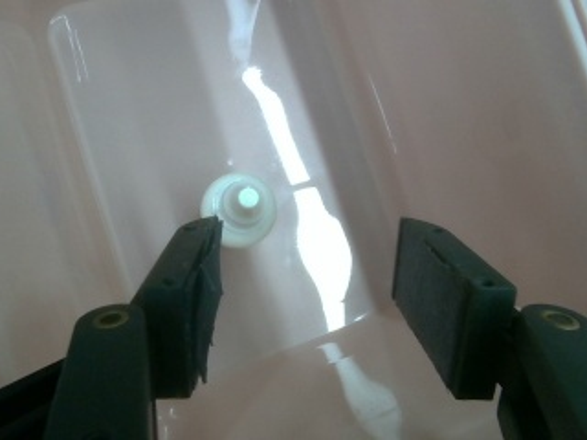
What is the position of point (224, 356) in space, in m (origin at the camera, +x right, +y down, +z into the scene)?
(-0.035, 0.070, 0.202)

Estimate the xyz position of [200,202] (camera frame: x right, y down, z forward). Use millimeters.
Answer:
(-48, -9, 205)

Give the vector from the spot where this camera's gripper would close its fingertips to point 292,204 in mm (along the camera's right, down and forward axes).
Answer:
(-3, -15, 101)

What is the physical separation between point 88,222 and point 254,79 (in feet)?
0.375

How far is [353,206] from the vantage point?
0.220m

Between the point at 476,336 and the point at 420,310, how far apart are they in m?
0.018

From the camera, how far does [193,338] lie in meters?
0.072

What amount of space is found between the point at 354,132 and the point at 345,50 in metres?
0.044

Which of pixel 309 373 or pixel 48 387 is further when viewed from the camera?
pixel 309 373

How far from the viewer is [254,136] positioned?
0.213 m

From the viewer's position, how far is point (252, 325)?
0.206 m

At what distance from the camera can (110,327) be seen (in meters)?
0.061

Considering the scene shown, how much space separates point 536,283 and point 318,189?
114 millimetres

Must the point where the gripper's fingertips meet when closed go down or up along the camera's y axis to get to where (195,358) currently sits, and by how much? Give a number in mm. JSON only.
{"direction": "down", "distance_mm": 19}

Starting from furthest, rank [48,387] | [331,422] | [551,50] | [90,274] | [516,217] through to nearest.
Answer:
[331,422], [90,274], [516,217], [551,50], [48,387]

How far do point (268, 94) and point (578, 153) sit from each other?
0.147 meters

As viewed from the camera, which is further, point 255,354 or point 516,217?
point 255,354

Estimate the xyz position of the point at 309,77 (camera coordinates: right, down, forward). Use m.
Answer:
(0.008, -0.078, 0.221)

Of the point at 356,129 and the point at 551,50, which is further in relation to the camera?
the point at 356,129

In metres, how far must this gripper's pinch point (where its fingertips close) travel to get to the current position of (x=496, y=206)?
0.082

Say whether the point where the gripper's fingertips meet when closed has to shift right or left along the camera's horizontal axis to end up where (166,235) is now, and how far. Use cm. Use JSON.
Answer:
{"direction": "left", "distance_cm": 6.8}

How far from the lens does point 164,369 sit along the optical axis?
6.9 centimetres

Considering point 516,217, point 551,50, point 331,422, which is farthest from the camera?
point 331,422

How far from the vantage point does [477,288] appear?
7.1 cm

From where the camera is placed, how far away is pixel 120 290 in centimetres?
19.4

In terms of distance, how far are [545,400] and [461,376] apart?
0.065ft

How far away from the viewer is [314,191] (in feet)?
0.711
